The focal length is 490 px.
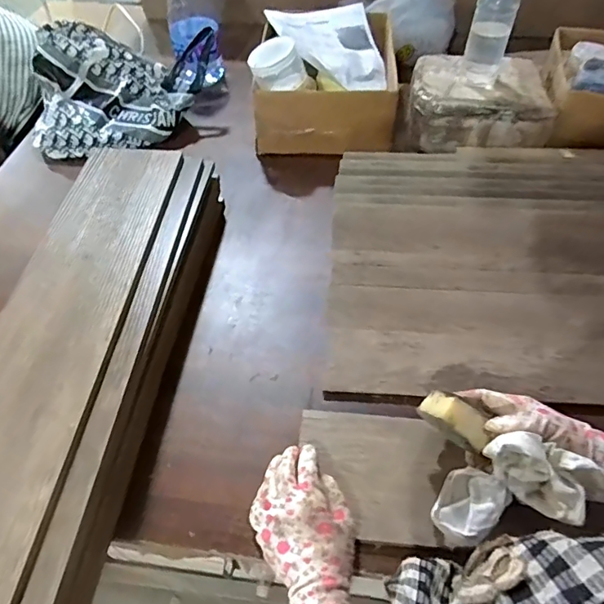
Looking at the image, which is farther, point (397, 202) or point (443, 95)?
point (443, 95)

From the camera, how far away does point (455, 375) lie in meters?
0.599

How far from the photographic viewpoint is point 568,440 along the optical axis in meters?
0.474

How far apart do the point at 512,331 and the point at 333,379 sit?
22.9 cm

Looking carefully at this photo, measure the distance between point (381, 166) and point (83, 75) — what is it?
0.565 meters

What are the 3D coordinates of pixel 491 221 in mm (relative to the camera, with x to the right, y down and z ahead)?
(258, -109, 671)

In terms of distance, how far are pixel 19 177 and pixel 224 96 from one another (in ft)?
1.427

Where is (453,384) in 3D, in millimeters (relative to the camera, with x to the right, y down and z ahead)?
(184, 101, 599)

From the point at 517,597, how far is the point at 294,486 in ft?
0.839

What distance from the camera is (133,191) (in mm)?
674

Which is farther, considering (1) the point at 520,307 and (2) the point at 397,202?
(2) the point at 397,202

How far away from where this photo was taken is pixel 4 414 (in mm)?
477

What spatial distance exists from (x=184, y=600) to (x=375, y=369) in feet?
3.185

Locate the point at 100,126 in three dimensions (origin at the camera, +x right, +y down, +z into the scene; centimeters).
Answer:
(-35.6, -31.0, 87.4)

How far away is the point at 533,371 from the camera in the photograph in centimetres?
59.4

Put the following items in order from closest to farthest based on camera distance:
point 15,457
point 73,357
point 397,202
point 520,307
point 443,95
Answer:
point 15,457 < point 73,357 < point 520,307 < point 397,202 < point 443,95

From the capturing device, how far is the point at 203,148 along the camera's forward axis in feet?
3.046

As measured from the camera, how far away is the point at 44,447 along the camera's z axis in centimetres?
45.8

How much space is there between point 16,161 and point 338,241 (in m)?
0.622

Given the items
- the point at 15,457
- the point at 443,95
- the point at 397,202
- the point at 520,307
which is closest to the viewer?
the point at 15,457

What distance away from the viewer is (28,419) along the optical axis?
1.557ft

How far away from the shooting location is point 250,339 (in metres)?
0.665

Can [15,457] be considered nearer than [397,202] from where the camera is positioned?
Yes
